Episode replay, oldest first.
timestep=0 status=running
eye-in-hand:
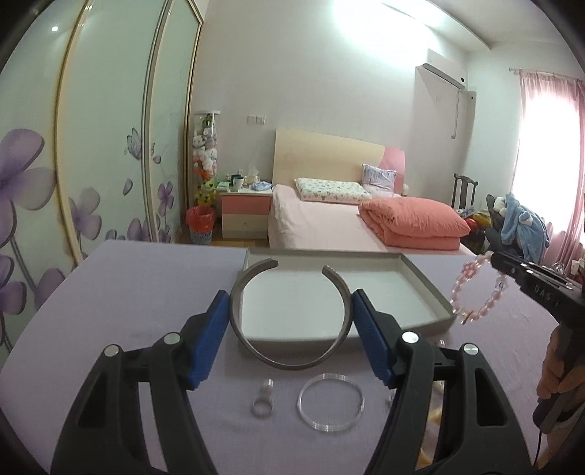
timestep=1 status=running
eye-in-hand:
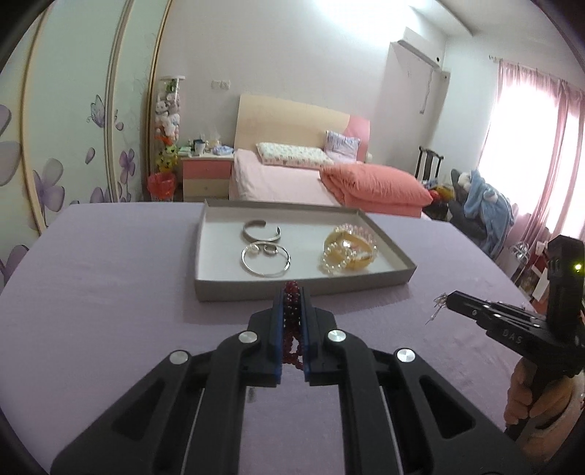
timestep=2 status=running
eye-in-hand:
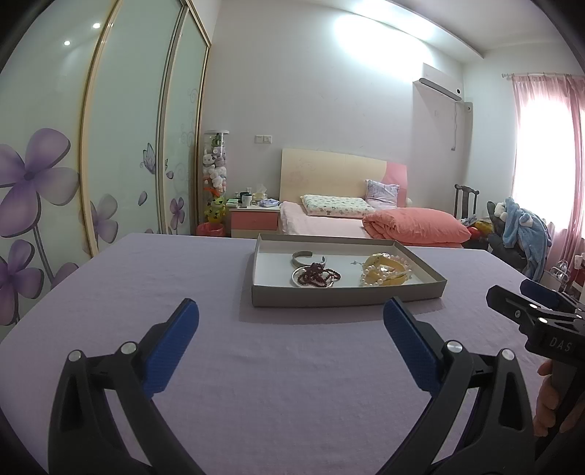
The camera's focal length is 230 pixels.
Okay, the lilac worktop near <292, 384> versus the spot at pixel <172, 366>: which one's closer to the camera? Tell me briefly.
The spot at pixel <172, 366>.
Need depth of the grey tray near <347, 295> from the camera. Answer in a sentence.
The depth is 30 centimeters.
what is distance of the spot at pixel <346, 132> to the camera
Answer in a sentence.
It's 223 centimeters away.
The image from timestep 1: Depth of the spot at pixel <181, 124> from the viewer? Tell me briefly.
178 centimeters.
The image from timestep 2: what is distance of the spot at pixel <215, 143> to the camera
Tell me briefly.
Looks like 194 centimeters.
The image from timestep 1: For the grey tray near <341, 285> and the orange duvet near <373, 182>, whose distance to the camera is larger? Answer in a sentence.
The orange duvet is the more distant one.
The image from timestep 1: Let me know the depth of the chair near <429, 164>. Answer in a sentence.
The camera is 234 centimeters from the chair near <429, 164>.
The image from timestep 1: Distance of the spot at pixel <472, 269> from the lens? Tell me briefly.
Depth: 43 centimeters.
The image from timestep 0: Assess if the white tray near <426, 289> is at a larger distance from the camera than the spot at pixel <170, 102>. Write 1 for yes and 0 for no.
0
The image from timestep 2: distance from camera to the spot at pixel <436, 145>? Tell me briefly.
About 236 centimeters from the camera.
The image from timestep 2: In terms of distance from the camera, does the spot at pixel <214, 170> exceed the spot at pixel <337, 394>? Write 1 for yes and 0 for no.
1
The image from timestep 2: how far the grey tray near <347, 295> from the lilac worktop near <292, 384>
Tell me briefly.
Best guess: 15 centimeters.
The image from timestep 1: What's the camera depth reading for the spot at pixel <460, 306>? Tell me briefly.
Estimated at 17 centimeters.
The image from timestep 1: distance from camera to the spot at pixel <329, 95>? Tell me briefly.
Around 204 centimeters.
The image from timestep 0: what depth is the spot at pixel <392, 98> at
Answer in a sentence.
I'd estimate 201 centimeters.
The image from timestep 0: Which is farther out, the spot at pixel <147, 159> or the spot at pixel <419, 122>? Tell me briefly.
The spot at pixel <419, 122>, I'd say.
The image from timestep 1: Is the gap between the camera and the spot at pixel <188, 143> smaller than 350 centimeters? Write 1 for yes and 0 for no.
1
